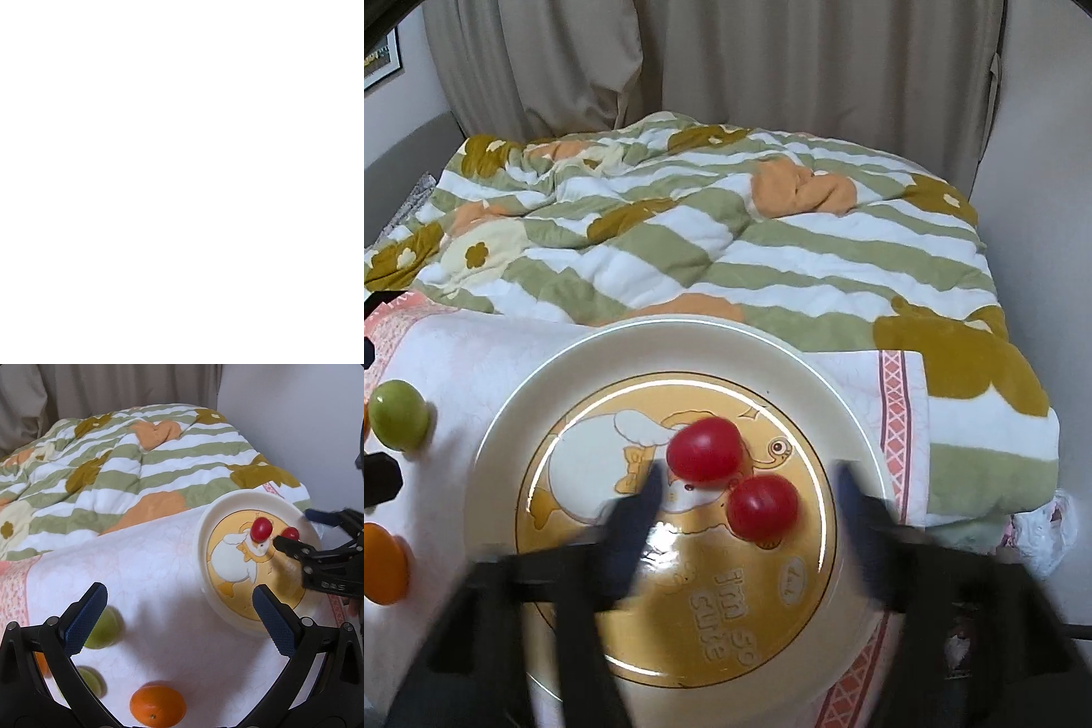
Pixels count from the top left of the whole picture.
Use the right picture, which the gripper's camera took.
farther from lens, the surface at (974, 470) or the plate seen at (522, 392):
the surface at (974, 470)
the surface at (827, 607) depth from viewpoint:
11.4cm
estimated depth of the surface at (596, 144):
84.0cm
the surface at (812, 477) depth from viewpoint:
15.4cm
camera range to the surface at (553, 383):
17.0cm
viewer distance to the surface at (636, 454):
16.6cm
